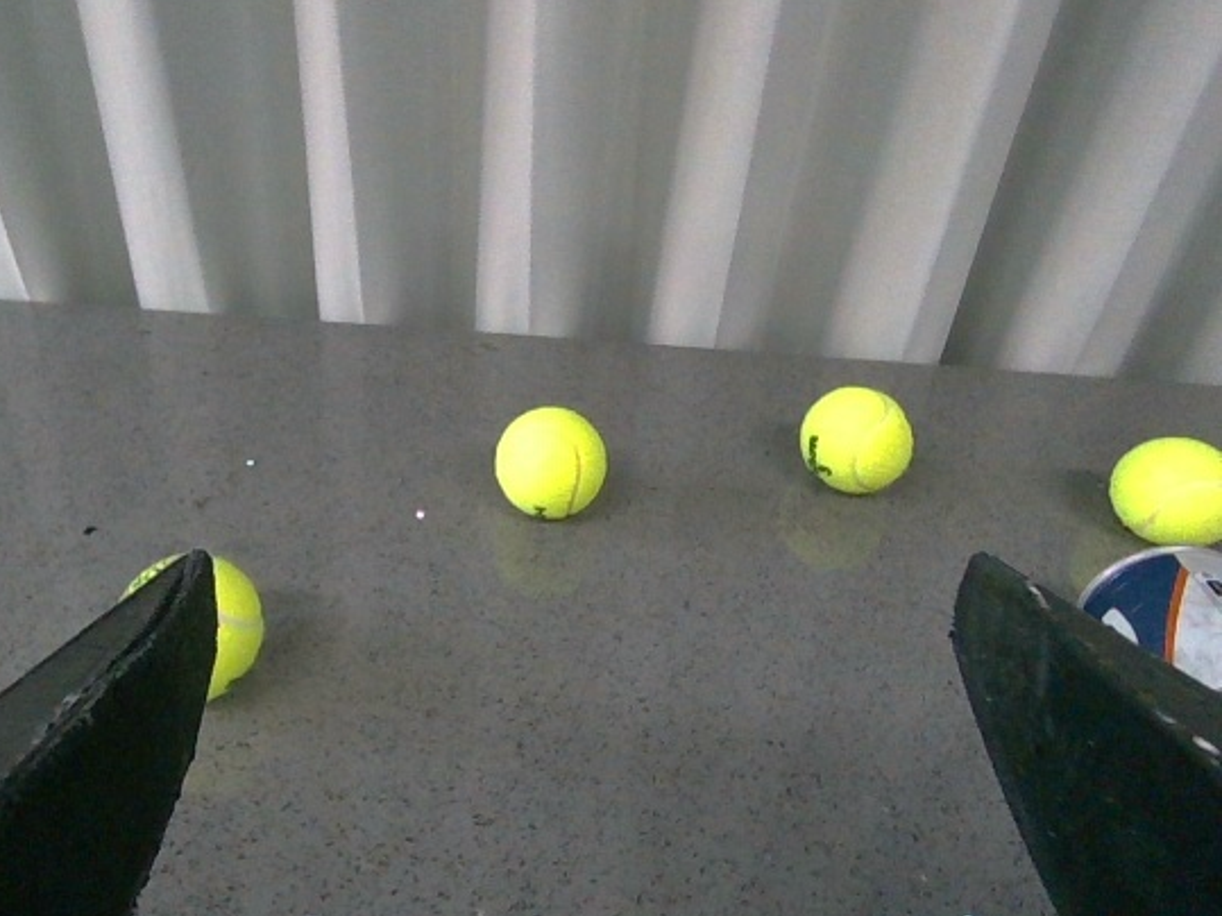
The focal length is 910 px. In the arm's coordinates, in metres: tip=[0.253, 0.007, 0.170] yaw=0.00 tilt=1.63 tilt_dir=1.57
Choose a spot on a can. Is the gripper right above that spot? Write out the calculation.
Can: pixel (1159, 597)
Where the gripper would land: below the picture
Offset right in the picture ≈ 0.279 m
Offset up in the picture ≈ 0.221 m
Picture right, in the arm's axes = (cos(yaw), sin(yaw)) = (cos(0.00), sin(0.00)) = (1.000, 0.000)
Picture up, in the arm's axes = (-sin(yaw), cos(yaw)) = (0.000, 1.000)
Move = offset right × picture right + offset up × picture up = 0.279 × (1.000, 0.000) + 0.221 × (0.000, 1.000) = (0.279, 0.221) m
Target = tip + move = (0.253, 0.007) + (0.279, 0.221) = (0.532, 0.228) m
Distance to move = √(0.279² + 0.221²) = 0.356 m
Lined up (within 0.02 m)? 0.356 ≥ 0.02, so no
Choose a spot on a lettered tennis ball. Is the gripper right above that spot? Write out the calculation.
Lettered tennis ball: pixel (549, 450)
Where the gripper would land: below the picture
Offset right in the picture ≈ 0.030 m
Offset up in the picture ≈ 0.379 m
Picture right, in the arm's axes = (cos(yaw), sin(yaw)) = (cos(0.00), sin(0.00)) = (1.000, 0.000)
Picture up, in the arm's axes = (-sin(yaw), cos(yaw)) = (0.000, 1.000)
Move = offset right × picture right + offset up × picture up = 0.030 × (1.000, 0.000) + 0.379 × (0.000, 1.000) = (0.030, 0.379) m
Target = tip + move = (0.253, 0.007) + (0.030, 0.379) = (0.283, 0.386) m
Distance to move = √(0.030² + 0.379²) = 0.380 m
Lined up (within 0.02 m)? 0.380 ≥ 0.02, so no
